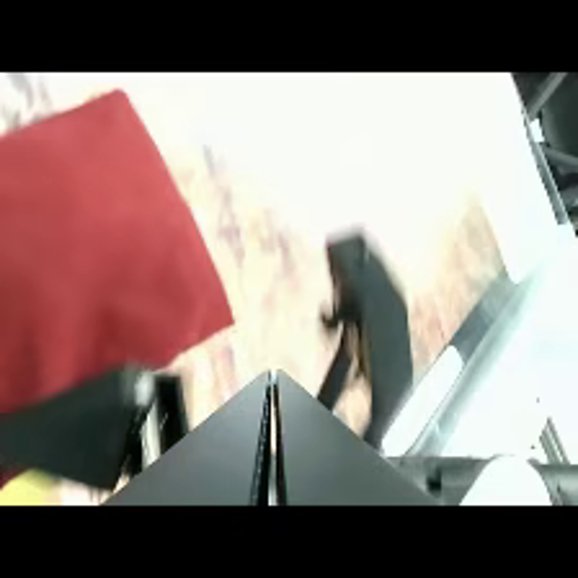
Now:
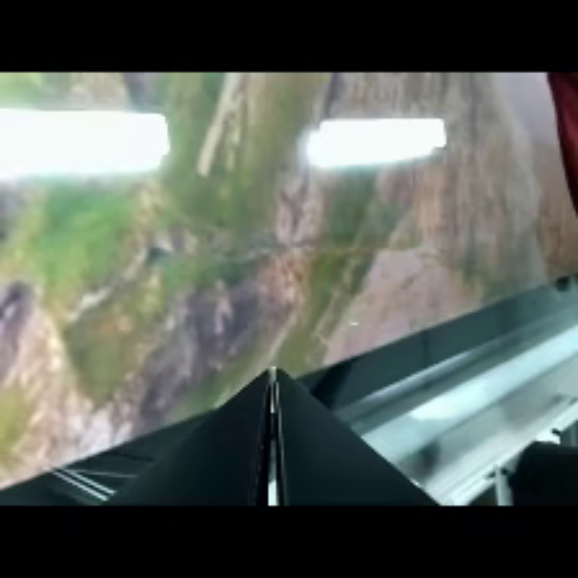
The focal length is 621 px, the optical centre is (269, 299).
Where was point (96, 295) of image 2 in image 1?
out of view
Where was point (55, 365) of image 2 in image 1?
out of view
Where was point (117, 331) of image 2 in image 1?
out of view
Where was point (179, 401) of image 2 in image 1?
out of view
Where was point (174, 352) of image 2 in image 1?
out of view
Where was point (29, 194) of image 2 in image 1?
out of view
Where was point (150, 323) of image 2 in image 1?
out of view
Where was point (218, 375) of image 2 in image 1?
out of view
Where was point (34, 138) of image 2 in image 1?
out of view
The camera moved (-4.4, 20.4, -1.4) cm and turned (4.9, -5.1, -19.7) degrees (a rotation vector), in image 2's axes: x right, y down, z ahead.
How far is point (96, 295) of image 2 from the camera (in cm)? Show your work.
Match in image 1: out of view, so can't triangulate
Depth ≈ 39.1 cm
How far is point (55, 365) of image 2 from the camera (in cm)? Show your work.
Match in image 1: out of view, so can't triangulate
Depth ≈ 37.1 cm
